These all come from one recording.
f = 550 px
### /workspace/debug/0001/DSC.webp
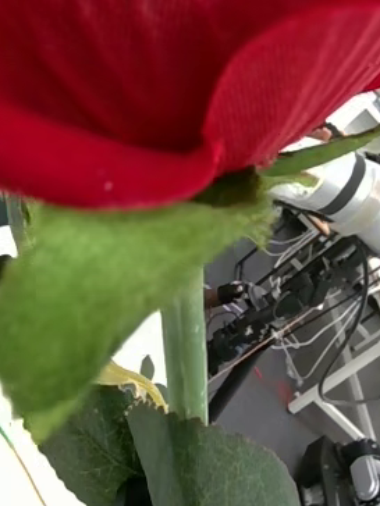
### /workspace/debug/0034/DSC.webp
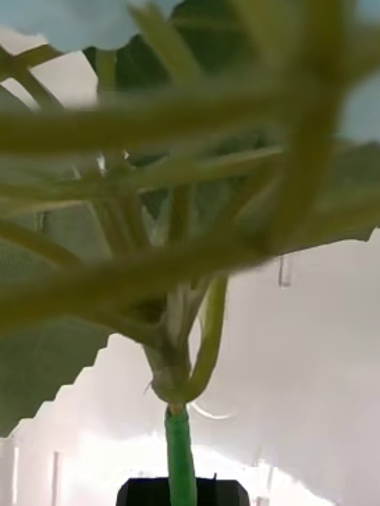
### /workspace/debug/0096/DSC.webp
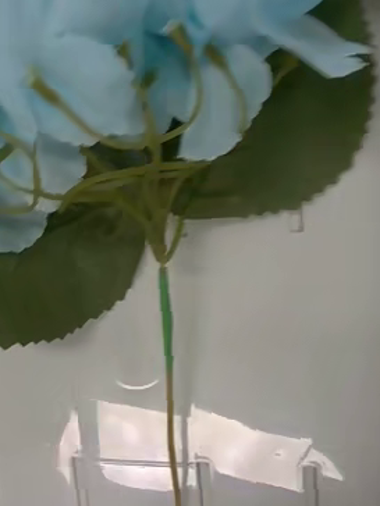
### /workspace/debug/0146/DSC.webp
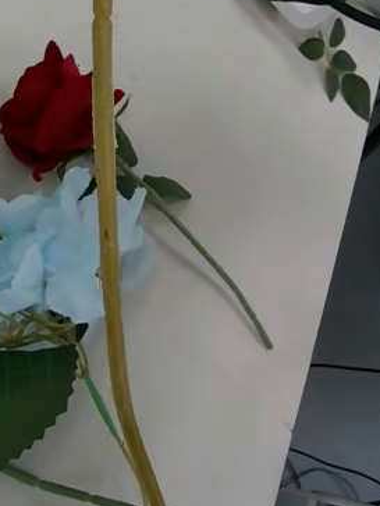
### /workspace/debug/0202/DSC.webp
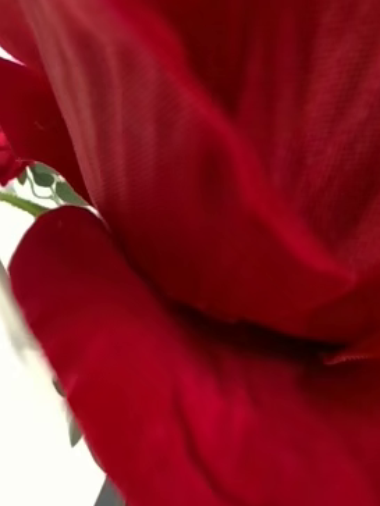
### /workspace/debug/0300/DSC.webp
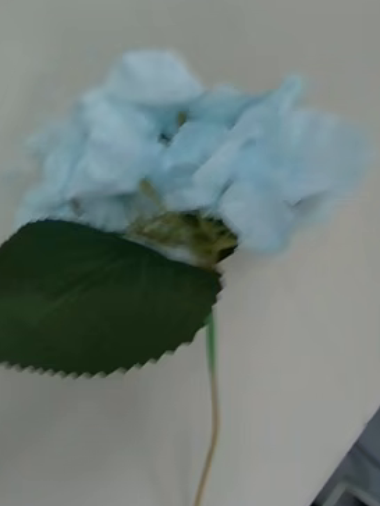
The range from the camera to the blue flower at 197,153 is 0.21 metres.
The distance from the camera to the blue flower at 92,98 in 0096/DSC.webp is 0.15 metres.
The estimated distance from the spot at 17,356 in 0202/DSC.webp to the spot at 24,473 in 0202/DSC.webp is 0.12 metres.
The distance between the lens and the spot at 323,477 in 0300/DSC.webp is 0.42 metres.
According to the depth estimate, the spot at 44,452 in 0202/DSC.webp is 0.61 metres from the camera.
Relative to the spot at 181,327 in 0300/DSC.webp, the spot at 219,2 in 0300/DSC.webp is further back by 0.13 metres.
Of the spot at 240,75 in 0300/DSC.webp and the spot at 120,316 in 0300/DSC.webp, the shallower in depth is the spot at 120,316 in 0300/DSC.webp.
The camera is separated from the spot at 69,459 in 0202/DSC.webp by 0.65 metres.
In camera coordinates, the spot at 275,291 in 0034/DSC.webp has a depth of 0.25 metres.
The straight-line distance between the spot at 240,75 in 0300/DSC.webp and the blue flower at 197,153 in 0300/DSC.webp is 0.17 metres.
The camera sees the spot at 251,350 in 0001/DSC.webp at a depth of 1.05 metres.
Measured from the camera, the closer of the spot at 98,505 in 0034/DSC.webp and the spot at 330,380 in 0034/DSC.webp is the spot at 330,380 in 0034/DSC.webp.
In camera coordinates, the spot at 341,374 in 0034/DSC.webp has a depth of 0.25 metres.
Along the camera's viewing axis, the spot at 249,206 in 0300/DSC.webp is 0.20 metres out.
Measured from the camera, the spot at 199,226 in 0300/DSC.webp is 0.23 metres away.
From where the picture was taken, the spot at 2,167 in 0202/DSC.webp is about 0.60 metres away.
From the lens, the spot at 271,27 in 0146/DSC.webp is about 0.66 metres away.
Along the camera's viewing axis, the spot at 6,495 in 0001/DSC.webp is 0.49 metres out.
